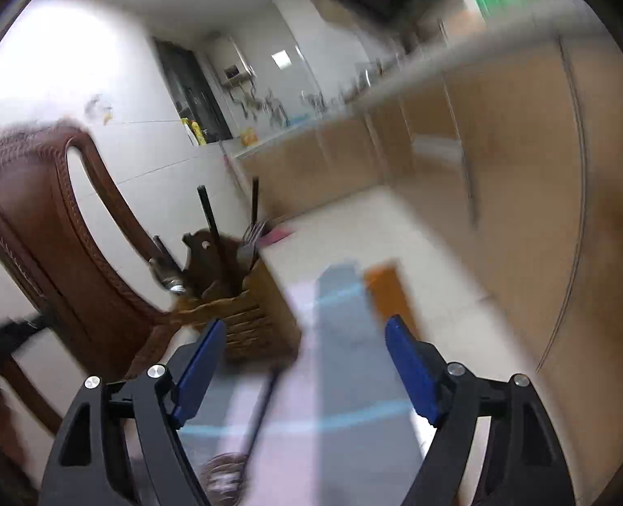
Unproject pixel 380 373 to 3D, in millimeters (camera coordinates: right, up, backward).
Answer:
(75, -131, -243)

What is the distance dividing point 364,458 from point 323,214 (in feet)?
6.671

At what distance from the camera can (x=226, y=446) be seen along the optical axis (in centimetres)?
22.8

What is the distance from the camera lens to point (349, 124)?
1.912m

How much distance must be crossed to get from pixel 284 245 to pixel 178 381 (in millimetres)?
1808

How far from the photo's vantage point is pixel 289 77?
2097 mm

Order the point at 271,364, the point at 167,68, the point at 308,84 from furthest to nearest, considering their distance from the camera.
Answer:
the point at 308,84 > the point at 167,68 > the point at 271,364

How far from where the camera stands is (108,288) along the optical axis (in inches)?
12.15

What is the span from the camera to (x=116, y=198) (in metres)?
0.380

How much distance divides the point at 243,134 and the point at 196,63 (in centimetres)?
106.8

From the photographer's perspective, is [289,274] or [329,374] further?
[289,274]

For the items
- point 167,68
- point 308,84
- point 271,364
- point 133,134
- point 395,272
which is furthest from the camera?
point 308,84

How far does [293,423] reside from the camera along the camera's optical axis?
0.232 metres

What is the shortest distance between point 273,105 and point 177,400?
2727mm

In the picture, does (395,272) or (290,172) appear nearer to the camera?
(395,272)

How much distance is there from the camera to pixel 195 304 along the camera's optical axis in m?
0.343

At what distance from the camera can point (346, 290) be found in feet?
1.278

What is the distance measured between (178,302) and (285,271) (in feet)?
3.915

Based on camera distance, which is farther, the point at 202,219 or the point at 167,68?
the point at 167,68

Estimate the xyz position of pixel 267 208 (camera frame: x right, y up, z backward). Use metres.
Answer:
(-0.422, 0.427, -2.341)

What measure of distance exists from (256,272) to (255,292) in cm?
2.6

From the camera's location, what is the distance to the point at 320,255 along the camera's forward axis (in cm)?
152.7

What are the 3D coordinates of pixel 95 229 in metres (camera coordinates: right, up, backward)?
(-0.754, 0.084, -0.631)
